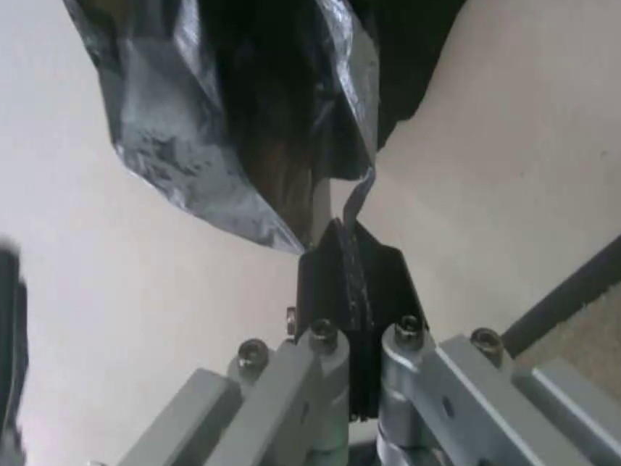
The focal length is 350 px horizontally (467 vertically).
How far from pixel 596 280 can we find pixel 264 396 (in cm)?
64.1

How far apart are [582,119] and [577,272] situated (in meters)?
0.220

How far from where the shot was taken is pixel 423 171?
434 millimetres

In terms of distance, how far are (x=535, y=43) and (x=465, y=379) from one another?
0.371 meters

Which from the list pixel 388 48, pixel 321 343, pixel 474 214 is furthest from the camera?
pixel 474 214

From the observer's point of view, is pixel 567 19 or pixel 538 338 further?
pixel 538 338

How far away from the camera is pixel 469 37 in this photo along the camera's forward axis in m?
0.345

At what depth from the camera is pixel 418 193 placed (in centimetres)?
45.5

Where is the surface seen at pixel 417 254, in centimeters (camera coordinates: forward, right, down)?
(51.7, 15.8, 2.4)

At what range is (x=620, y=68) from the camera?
1.167 feet

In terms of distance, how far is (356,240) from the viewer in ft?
0.426

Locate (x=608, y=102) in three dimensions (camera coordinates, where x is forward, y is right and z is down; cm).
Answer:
(37.7, 32.4, -10.7)

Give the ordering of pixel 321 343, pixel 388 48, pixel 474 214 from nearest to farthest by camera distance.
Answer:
1. pixel 321 343
2. pixel 388 48
3. pixel 474 214

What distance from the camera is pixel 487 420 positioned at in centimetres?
6.6

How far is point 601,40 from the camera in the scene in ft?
1.123

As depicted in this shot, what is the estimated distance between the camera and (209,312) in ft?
1.963

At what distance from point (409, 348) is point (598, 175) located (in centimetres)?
47.5

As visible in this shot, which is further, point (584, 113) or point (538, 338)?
point (538, 338)

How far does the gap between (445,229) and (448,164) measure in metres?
0.086

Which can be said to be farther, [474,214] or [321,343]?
[474,214]

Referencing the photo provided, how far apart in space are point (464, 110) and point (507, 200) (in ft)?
0.430

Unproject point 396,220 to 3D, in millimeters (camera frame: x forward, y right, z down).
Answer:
(481, 118, -13)

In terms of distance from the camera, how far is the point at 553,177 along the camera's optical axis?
433 millimetres
